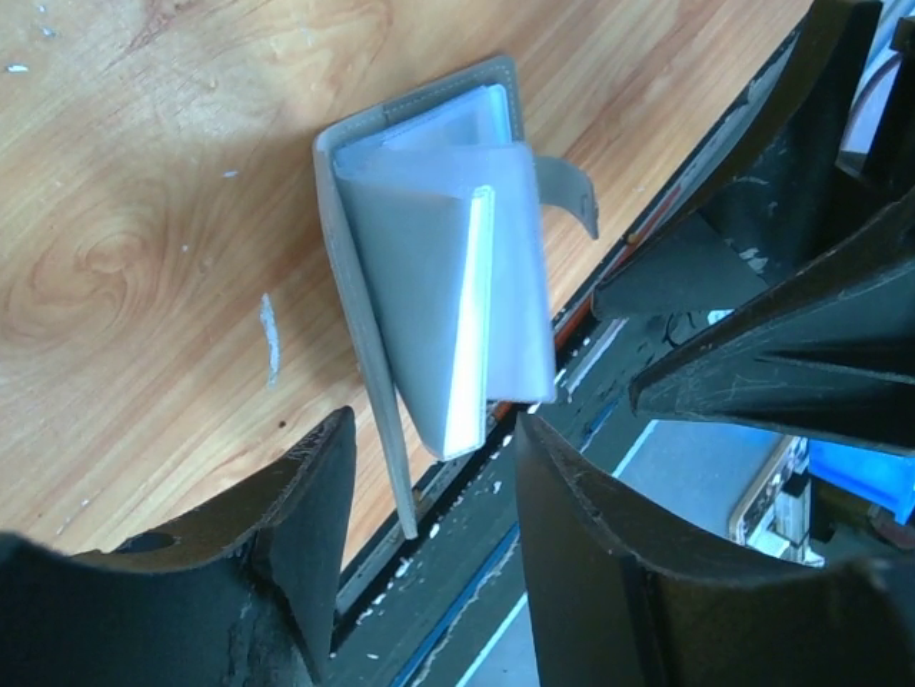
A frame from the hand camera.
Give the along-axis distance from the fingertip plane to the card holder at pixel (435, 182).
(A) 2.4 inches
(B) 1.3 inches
(A) 2.4 inches
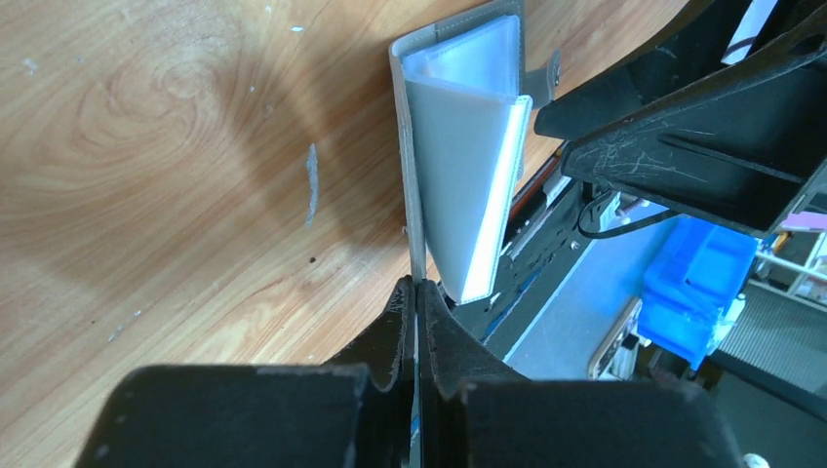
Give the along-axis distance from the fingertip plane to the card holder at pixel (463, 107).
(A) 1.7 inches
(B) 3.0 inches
(A) 1.7 inches
